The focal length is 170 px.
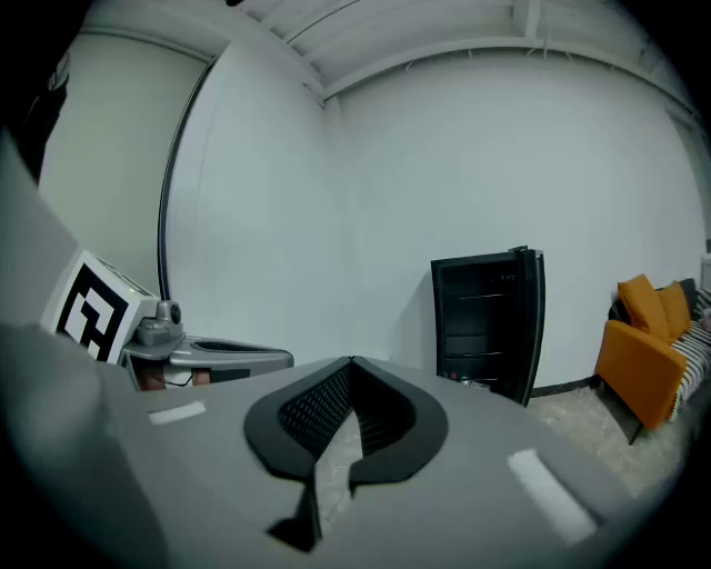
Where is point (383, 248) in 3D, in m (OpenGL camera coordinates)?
(0.190, 0.214, -1.092)

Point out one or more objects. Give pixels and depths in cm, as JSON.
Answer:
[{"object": "shelf", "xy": [487, 296], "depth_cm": 76.3}, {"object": "white wall", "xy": [389, 201], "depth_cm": 104.5}]

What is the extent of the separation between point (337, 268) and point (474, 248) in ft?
2.870

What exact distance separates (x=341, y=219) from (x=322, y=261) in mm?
394

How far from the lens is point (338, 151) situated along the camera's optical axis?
1161 millimetres

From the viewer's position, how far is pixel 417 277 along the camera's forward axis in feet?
3.349

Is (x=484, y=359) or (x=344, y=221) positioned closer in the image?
(x=484, y=359)

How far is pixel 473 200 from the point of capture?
81.4cm

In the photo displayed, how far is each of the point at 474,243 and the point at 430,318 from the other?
20.77 inches

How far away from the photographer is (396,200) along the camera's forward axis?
1027 mm

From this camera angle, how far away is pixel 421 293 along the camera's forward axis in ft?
3.339

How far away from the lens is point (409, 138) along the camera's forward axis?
931mm

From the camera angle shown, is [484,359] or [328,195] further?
[328,195]

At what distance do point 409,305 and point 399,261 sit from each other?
0.950 feet

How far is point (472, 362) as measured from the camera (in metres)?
0.796

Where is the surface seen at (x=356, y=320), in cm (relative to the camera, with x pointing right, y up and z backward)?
(0.6, -29.6, -121.7)

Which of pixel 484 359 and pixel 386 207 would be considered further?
pixel 386 207

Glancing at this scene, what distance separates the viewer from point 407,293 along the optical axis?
105.7 centimetres
